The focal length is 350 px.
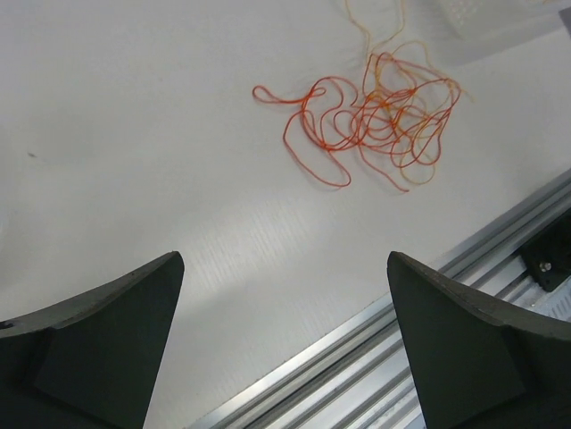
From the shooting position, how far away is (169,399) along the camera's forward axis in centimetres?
30.7

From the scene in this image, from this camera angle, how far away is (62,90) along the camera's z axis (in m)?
0.322

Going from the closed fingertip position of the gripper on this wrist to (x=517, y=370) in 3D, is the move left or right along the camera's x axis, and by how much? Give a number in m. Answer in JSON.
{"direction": "right", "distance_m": 0.048}

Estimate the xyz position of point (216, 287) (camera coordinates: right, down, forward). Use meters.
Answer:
(-0.057, 0.058, 0.334)

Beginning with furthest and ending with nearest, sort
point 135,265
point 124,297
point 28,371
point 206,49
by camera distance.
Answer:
point 206,49, point 135,265, point 124,297, point 28,371

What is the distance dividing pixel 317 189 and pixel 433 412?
29.6 cm

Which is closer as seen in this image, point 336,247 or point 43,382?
point 43,382

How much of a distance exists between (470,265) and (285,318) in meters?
0.254

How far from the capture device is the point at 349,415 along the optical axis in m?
0.353

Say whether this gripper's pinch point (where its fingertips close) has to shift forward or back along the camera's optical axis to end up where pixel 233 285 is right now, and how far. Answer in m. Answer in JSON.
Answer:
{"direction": "forward", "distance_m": 0.190}

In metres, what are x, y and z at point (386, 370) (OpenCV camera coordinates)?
(0.120, 0.154, 0.373)

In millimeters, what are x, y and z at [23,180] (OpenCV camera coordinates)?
(-215, -41, 301)

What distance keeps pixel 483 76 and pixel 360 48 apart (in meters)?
0.203

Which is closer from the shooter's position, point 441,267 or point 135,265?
point 135,265

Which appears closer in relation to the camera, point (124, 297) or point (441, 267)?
point (124, 297)

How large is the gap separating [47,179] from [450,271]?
43.8cm

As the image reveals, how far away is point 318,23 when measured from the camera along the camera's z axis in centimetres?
42.1

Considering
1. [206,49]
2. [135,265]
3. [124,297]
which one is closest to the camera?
[124,297]

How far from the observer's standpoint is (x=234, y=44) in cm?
38.2

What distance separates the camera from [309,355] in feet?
1.151

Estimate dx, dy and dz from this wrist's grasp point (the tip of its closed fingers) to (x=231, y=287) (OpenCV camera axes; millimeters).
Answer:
(-41, 41, 189)

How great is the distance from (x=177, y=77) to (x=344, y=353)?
333mm

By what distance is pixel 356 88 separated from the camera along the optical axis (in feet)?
1.385

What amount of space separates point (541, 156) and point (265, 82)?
0.430 m

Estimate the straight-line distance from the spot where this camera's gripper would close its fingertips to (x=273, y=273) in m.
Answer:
0.205

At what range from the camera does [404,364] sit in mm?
381

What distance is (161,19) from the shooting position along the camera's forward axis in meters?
0.362
